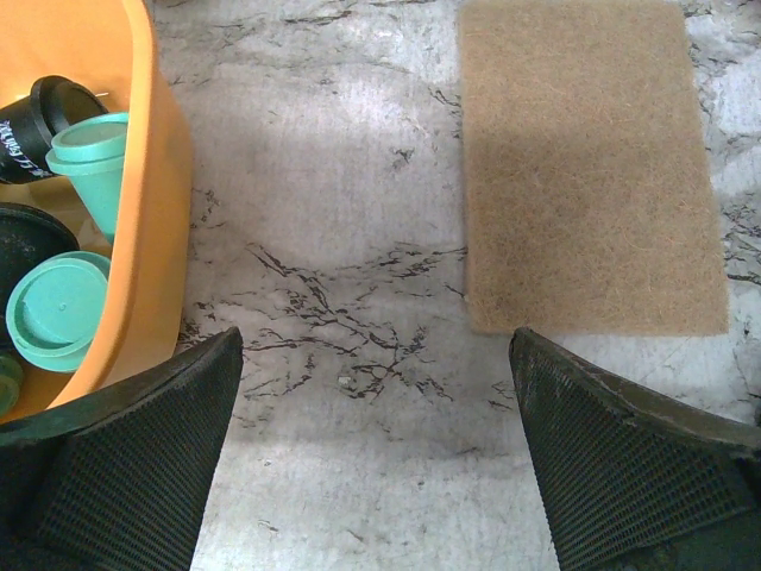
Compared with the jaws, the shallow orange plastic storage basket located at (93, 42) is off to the left.
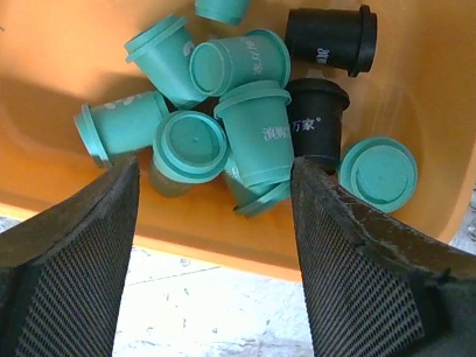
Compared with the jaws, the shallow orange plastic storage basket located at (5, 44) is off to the left.
